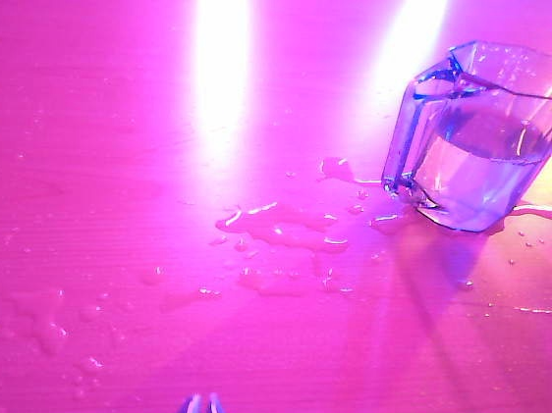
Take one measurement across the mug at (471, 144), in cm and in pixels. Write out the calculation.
Real span ≈ 12.1 cm
Opposite edges: (449, 227), (499, 44)
Span in pixels = √((499 - 449)² + (227 - 44)²) = 190 px
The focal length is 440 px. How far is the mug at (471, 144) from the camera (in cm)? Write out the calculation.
Depth = focal length · real span / span in pixels = 440 · 12.1 / 190 = 28.0 cm
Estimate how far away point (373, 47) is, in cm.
55.6
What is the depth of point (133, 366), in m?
0.22
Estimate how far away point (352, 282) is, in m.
0.27
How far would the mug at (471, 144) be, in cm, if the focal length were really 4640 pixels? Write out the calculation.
Depth = focal length · real span / span in pixels = 4640 · 12.1 / 190 = 295.5 cm
